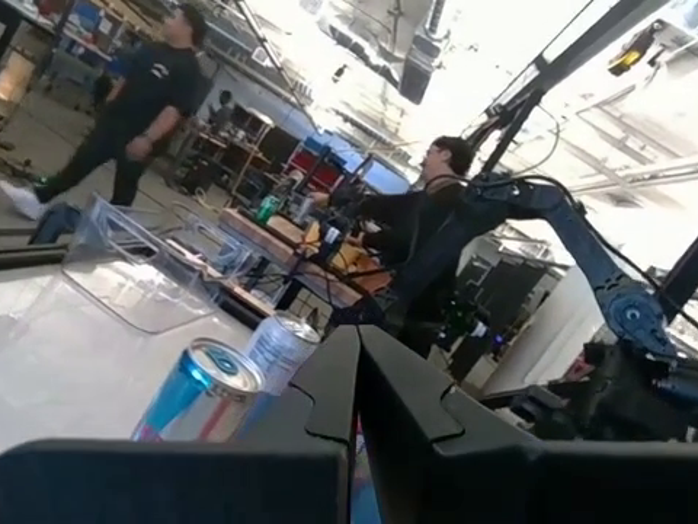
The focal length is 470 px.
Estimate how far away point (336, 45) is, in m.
4.088
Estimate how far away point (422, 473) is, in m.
0.062
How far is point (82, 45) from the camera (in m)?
3.846
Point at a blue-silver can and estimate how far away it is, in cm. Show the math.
Location: (210, 390)
Opposite edges: (165, 382), (236, 427)
Apparent span = sqrt((236 - 165)^2 + (427 - 382)^2) = 84 px
True span: about 4.9 cm
Depth = focal length * true span / apparent span = 470 * 4.9 / 84 = 27.4 cm
